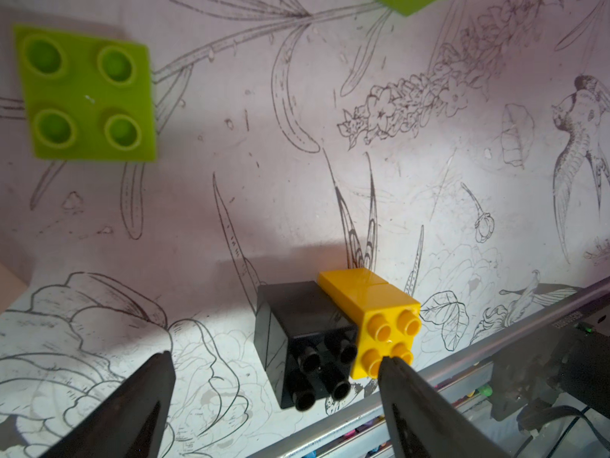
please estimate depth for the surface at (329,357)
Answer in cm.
10.5 cm
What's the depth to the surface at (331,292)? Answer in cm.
12.8 cm
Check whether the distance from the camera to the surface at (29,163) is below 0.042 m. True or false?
false
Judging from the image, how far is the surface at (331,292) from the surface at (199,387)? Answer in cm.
8.1 cm
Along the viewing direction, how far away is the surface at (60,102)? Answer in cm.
6.3 cm
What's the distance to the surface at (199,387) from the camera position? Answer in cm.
12.7 cm
